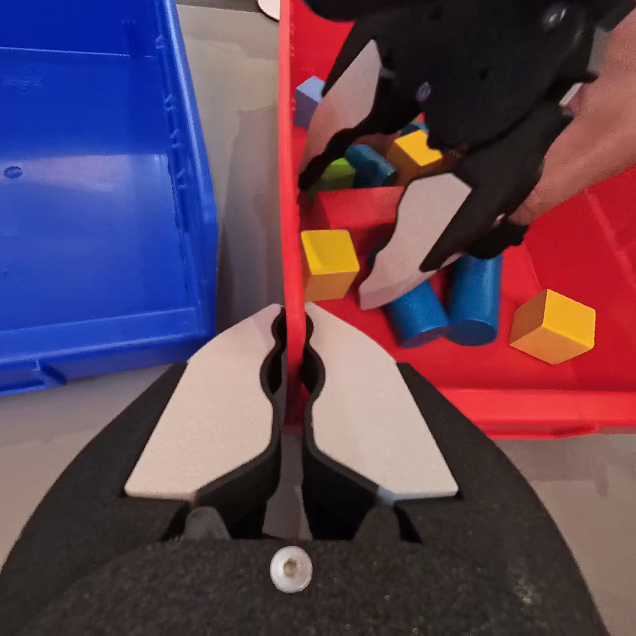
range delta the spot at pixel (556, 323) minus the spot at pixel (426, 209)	2 inches
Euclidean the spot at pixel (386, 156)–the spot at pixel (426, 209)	4 inches
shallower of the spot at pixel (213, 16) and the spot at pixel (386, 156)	the spot at pixel (386, 156)
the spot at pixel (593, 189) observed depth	9 inches
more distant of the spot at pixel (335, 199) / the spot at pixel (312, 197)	the spot at pixel (312, 197)
